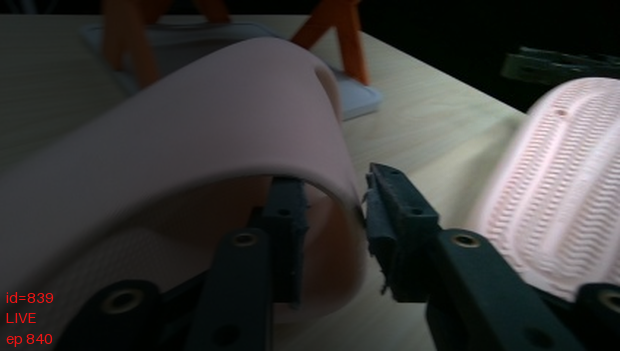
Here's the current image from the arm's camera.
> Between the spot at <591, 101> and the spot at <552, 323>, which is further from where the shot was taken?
the spot at <591, 101>
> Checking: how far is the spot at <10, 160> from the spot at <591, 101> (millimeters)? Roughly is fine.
about 436 millimeters
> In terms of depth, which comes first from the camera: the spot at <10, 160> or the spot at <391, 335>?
the spot at <391, 335>
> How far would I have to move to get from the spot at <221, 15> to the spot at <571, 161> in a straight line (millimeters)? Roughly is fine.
about 432 millimeters
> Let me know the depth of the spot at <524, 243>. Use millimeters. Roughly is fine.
about 197 millimeters
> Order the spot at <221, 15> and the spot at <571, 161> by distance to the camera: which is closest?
the spot at <571, 161>
